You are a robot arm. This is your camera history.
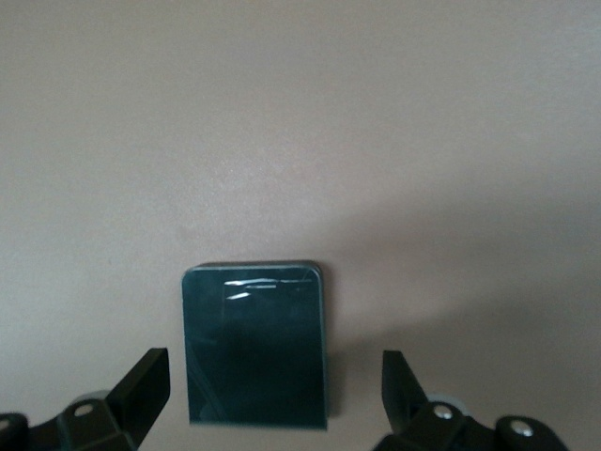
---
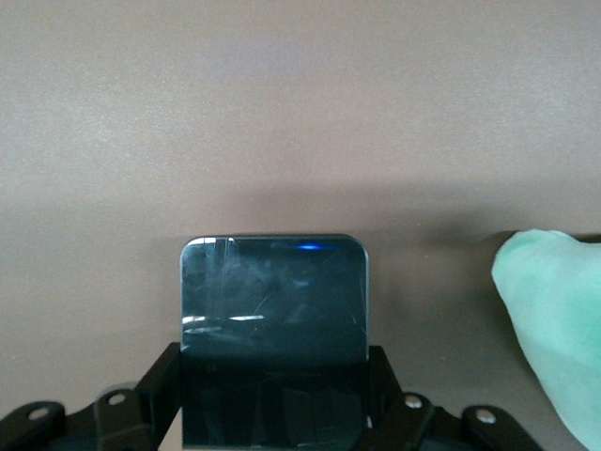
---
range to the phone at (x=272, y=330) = 14.1 cm.
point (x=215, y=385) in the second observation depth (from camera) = 14.2 cm.
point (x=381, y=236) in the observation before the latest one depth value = 18.9 cm.
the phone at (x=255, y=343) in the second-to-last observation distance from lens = 18.8 cm.
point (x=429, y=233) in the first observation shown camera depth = 18.5 cm.
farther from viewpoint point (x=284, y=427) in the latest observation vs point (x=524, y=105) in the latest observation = Point (x=524, y=105) in the latest observation.
